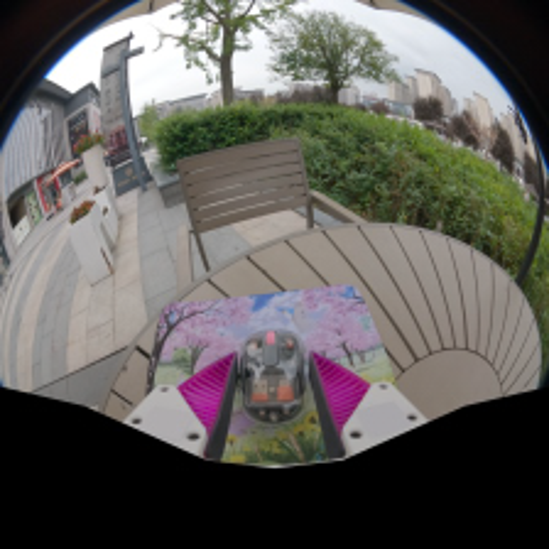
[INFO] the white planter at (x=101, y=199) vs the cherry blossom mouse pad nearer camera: The cherry blossom mouse pad.
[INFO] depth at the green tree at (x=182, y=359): 0.215 meters.
